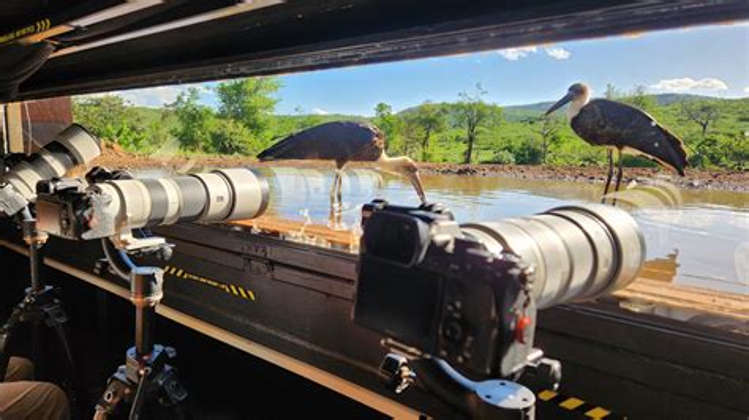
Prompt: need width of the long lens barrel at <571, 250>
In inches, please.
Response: Approximately 3.6 inches

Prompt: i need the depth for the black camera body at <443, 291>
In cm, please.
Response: Approximately 53.3 centimeters

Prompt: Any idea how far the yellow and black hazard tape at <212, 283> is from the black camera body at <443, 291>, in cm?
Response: Approximately 90.0 centimeters

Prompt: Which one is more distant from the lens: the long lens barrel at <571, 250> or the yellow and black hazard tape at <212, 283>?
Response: The yellow and black hazard tape

